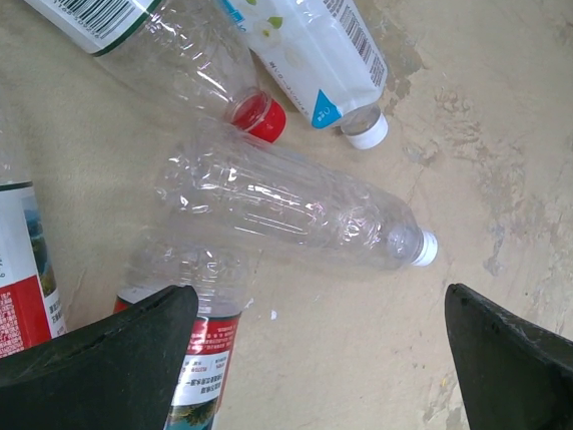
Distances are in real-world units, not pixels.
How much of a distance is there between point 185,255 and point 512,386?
0.527ft

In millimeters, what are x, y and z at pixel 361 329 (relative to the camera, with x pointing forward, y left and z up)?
(351, -62, -95)

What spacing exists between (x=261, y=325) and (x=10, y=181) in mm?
176

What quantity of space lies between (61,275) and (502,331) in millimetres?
221

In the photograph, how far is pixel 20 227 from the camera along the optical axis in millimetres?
182

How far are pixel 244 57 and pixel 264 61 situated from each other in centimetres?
1.8

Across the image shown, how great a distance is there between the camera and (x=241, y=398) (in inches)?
11.73

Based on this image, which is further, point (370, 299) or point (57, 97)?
point (370, 299)

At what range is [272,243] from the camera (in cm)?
25.2

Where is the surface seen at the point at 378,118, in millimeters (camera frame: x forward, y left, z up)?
(293, -64, 66)

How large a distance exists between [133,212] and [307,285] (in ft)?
0.430

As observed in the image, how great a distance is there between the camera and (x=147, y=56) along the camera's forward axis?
204mm

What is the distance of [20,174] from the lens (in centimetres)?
18.7

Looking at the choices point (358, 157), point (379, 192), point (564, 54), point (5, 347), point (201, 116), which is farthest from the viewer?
point (564, 54)

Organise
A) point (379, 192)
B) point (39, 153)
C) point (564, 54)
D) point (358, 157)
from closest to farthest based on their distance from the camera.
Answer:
point (39, 153) → point (379, 192) → point (358, 157) → point (564, 54)

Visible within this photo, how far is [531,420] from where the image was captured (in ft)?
0.254

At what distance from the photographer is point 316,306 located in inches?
12.81

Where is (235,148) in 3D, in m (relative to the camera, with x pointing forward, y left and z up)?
(0.223, 0.025, 0.033)

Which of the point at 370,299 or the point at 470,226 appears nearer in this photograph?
the point at 370,299

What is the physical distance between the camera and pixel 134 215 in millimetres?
256

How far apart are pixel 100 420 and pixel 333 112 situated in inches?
8.44

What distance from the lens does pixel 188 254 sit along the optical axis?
21.5 centimetres

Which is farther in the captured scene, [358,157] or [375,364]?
[375,364]
